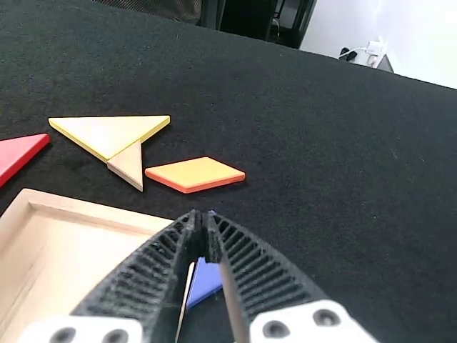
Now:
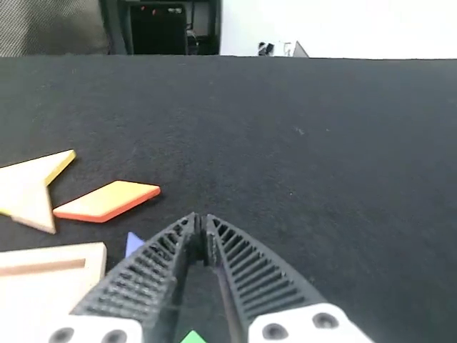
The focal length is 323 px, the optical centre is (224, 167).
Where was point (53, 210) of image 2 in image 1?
[144, 169]
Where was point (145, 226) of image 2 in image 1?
[224, 209]
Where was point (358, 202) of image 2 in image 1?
[445, 246]
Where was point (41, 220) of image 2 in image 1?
[133, 175]
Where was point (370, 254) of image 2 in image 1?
[450, 303]
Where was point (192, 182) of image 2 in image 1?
[276, 178]
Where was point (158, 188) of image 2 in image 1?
[243, 174]
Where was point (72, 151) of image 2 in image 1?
[167, 117]
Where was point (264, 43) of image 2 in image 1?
[347, 50]
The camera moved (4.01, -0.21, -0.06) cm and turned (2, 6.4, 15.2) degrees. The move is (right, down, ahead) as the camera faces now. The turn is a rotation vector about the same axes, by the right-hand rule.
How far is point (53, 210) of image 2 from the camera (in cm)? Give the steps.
Same point in image 1: (144, 169)
Lens distortion: small
With the camera's turn undone = (144, 169) rotated by (-2, -6.4, -15.2) degrees = (110, 207)
Disparity in x = 110 - 53 = 57 px
Pixels from centre = 110 - 224 = -114 px
Depth = (focal length · move right - pixels from centre · move ahead) / disparity = (323 · 4.01 - (-114) · (-0.06)) / 57 = (1295.23 - 6.84) / 57 = 1288.39 / 57 = 22.6 cm
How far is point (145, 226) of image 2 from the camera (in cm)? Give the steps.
Same point in image 1: (224, 209)
Lens distortion: small
With the camera's turn undone = (224, 209) rotated by (-2, -6.4, -15.2) degrees = (201, 224)
Disparity in x = 201 - 145 = 56 px
Pixels from centre = 201 - 224 = -23 px
Depth = (focal length · move right - pixels from centre · move ahead) / disparity = (323 · 4.01 - (-23) · (-0.06)) / 56 = (1295.23 - 1.38) / 56 = 1293.85 / 56 = 23.1 cm
